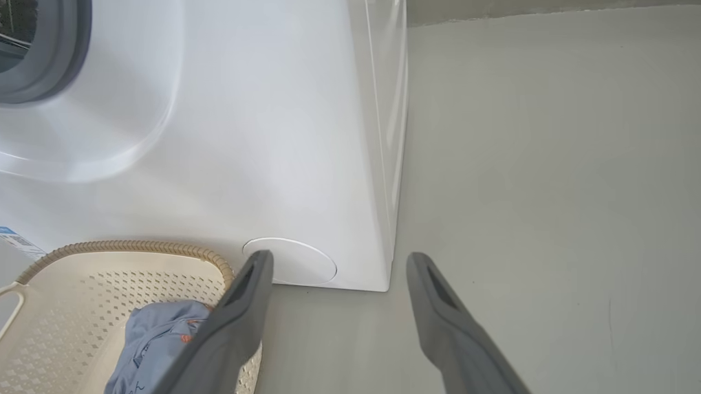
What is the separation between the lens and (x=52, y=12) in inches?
7.59

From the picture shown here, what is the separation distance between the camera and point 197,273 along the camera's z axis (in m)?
0.34

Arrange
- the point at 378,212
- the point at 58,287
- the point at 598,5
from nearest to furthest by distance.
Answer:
the point at 378,212 → the point at 58,287 → the point at 598,5

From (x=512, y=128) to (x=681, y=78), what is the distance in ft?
1.01

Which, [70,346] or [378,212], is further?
[70,346]

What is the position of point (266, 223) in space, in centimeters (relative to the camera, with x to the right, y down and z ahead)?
(-7.8, 2.5, 31.0)

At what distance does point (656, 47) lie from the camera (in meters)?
0.64

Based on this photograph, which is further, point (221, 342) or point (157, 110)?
point (157, 110)

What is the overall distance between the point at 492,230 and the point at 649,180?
220mm

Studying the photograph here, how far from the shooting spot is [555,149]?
1.691 ft

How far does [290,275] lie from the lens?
0.39m

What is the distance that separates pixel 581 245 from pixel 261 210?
37.6cm

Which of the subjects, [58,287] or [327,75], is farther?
[58,287]

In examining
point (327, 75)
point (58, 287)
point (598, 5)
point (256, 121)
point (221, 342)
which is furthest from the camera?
point (598, 5)

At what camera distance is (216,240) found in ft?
1.15

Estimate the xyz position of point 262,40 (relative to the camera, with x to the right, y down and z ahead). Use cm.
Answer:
(-4.6, -8.2, 17.5)

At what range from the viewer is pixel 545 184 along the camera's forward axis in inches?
18.79

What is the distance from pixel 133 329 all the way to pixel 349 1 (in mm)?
420

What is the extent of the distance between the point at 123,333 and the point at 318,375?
291mm

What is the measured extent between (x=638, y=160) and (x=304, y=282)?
1.594ft

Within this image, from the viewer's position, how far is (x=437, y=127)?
591 millimetres

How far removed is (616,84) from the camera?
58.8 centimetres

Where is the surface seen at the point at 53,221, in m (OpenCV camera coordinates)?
(-0.363, 0.030, 0.379)
